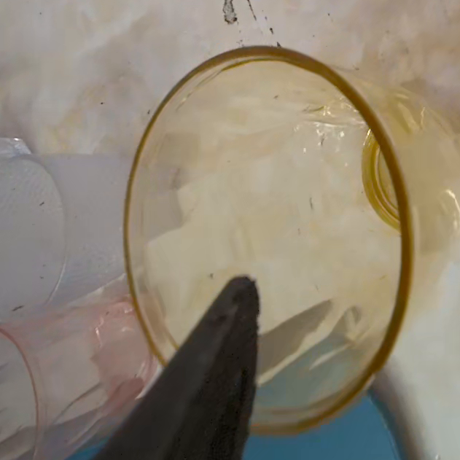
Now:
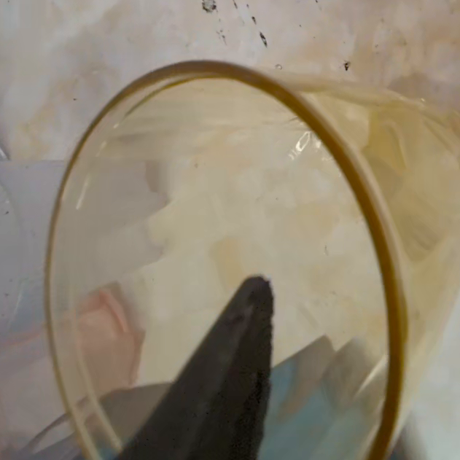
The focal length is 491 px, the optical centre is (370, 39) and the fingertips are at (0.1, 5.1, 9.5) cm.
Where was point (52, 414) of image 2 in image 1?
[87, 383]
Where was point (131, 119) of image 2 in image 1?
[190, 101]
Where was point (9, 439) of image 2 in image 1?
[47, 405]
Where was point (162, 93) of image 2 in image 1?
[221, 75]
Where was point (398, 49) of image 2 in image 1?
[401, 57]
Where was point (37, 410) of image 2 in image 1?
[72, 380]
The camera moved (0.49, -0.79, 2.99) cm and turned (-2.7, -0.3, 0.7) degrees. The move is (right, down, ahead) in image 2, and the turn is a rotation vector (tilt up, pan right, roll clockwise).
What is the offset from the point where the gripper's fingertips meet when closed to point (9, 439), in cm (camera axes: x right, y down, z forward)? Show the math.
Same point in image 1: (47, 405)
Lens distortion: small
Corrected for the turn = (47, 405) rotated by (2.7, 0.3, -0.7) degrees = (65, 373)
Shift in y = 373 - 439 = -66 px
Pixels from centre = 373 - 39 = 334 px
Depth = (focal length × move down - pixels from centre × move ahead) / shift = (491 × (-0.79) - 334 × 2.99) / (-66) = (-387.89 - 998.66) / (-66) = -1386.55 / (-66) = 21.0 cm
Right of the camera ≈ -15.5 cm
Down from the camera ≈ 16.0 cm
Offset = (right, down, depth) - fingertips = (-15.5, 16.0, 21.0) - (0.1, 5.1, 9.5) = (-15.6, 10.9, 11.5) cm
If I closed now, would that point be between the fingertips? no
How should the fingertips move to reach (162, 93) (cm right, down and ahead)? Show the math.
Same point in image 1: (221, 75)
Lens distortion: small
Corrected for the turn = (221, 75) rotated by (2.7, 0.3, -0.7) degrees = (224, 54)
Shift in x = 224 - 162 = 62 px
Pixels from centre = 224 - 370 = -146 px
Depth = (focal length × move right - pixels from centre × move ahead) / shift = (491 × 0.49 - (-146) × 2.99) / 62 = (240.59 - (-436.54)) / 62 = 677.13 / 62 = 10.9 cm
Right of the camera = (x - centre x) × depth / focal length = (162 - 370) × 10.9 / 491 = -4.6 cm
Down from the camera = (y - centre y) × depth / focal length = (93 - 39) × 10.9 / 491 = 1.2 cm
Offset = (right, down, depth) - fingertips = (-4.6, 1.2, 10.9) - (0.1, 5.1, 9.5) = (-4.7, -3.9, 1.4) cm
If I closed now, would that point be between the fingertips? no
